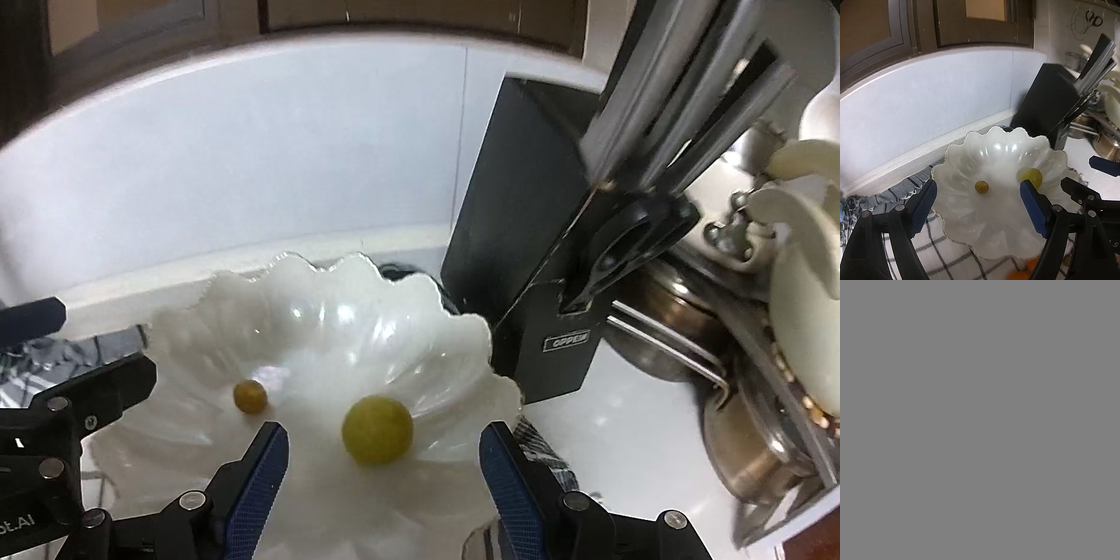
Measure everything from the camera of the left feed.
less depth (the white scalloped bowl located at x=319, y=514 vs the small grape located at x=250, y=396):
the white scalloped bowl
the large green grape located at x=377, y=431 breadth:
4.8 centimetres
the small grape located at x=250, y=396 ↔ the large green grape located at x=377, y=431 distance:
10.7 centimetres
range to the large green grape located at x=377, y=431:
22.6 centimetres
